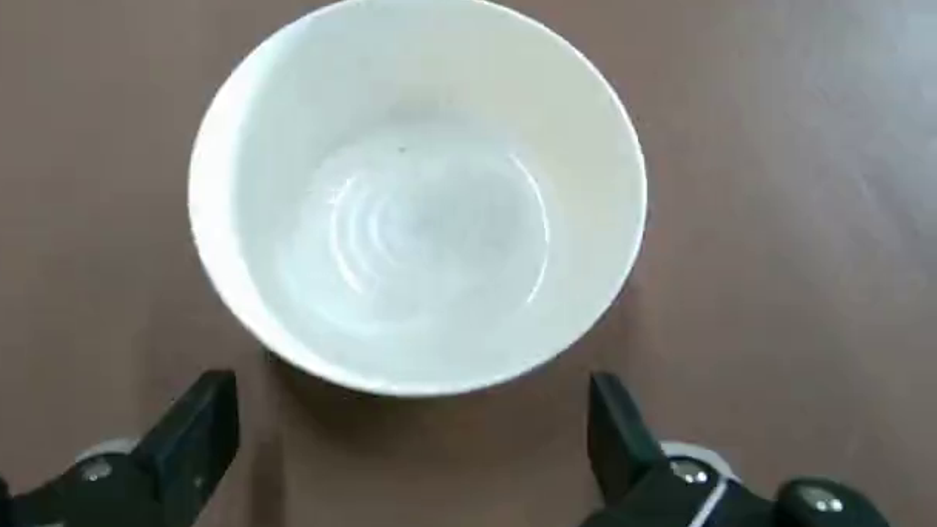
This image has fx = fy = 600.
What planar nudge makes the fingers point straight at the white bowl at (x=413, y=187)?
Left by 0.4 centimeters, up by 4.5 centimeters
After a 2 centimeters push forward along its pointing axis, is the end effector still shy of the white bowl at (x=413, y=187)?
Yes
